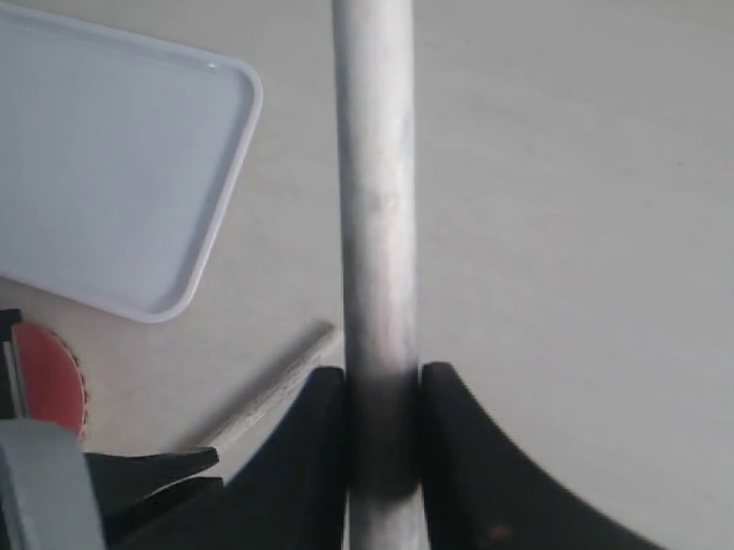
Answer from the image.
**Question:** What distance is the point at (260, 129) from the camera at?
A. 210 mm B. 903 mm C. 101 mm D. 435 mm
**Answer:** D

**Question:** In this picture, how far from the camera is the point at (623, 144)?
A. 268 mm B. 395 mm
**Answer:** B

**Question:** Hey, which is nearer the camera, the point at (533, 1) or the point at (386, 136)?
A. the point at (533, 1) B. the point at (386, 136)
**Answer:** B

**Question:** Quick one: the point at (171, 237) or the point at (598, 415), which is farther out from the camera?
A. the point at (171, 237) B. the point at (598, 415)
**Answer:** A

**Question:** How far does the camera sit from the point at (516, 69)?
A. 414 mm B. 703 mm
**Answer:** A

